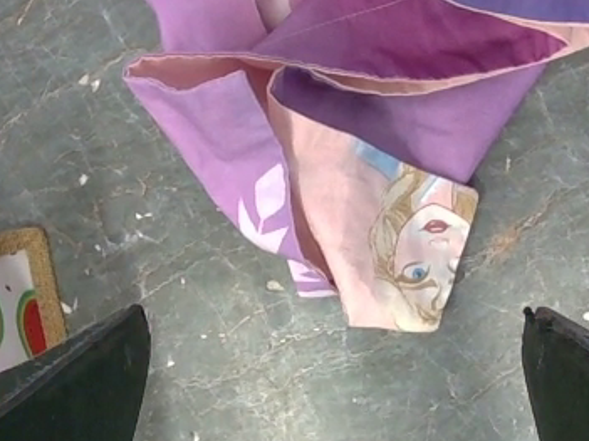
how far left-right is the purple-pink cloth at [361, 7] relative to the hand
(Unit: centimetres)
Estimate: 1.3 cm to the right.
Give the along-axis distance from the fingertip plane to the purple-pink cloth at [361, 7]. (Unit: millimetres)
Roughly 202 mm ahead of the tips.
